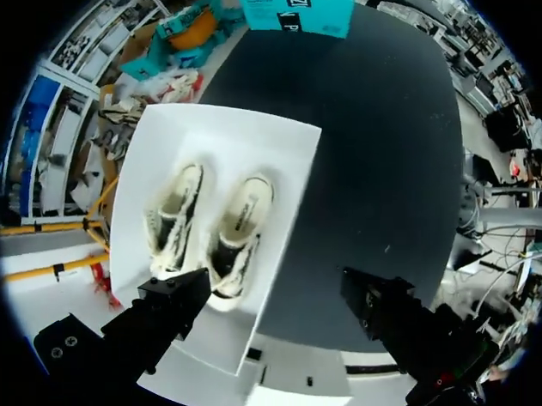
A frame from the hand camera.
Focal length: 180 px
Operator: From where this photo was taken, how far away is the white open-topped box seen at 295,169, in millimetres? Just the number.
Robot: 324
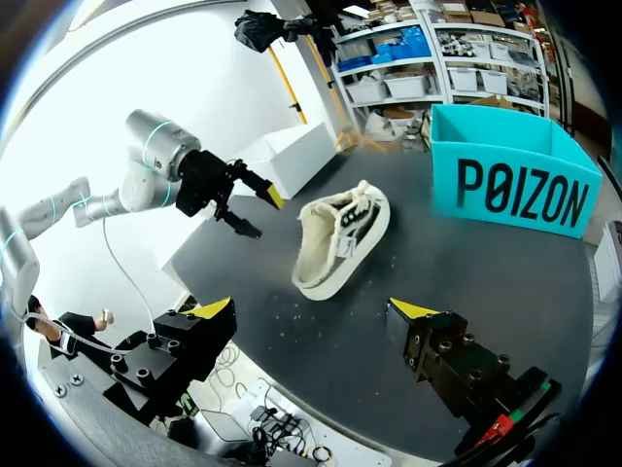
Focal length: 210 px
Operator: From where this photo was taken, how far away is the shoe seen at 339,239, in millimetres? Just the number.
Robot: 318
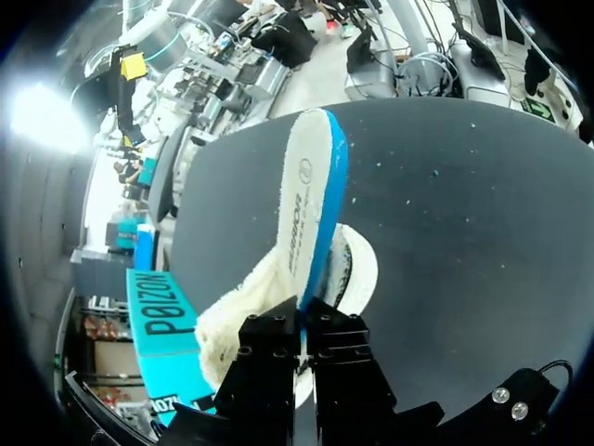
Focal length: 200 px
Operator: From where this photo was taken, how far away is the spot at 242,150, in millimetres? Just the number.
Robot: 321
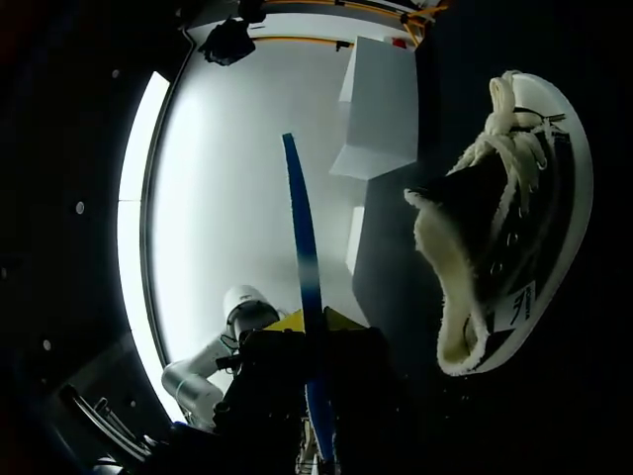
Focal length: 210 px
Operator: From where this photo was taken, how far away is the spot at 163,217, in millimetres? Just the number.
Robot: 1422
